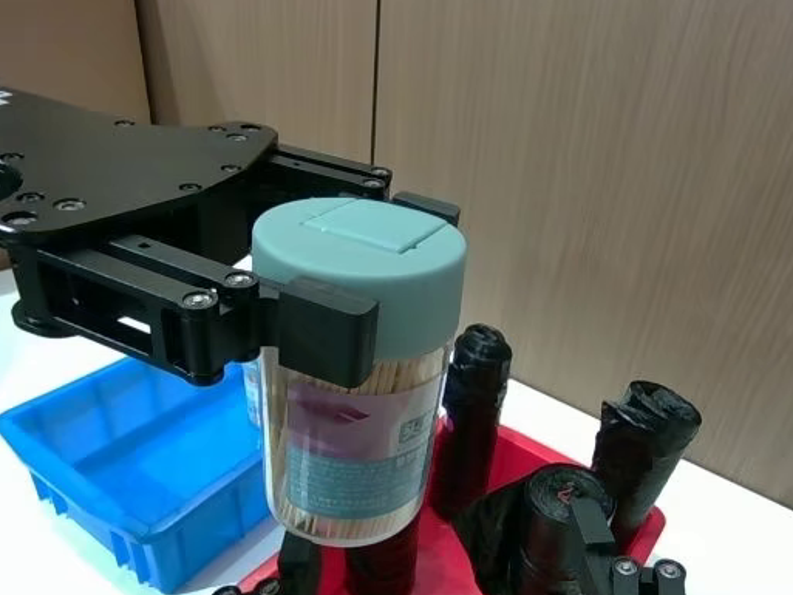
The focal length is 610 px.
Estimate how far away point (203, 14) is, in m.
0.733
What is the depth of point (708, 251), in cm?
49.0
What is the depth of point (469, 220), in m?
0.621
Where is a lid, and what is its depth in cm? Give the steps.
Location: (396, 255)
Endpoints: (253, 264), (460, 290)
Apparent size = √((460 - 253)² + (290 - 264)²) = 209 px
True size ≈ 4.7 cm
Distance from the camera = focal length · true size / apparent size = 610 · 4.7 / 209 = 13.7 cm
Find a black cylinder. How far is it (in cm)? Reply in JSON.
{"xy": [475, 387], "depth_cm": 41.2}
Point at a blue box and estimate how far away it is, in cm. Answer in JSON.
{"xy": [139, 453], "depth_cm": 50.9}
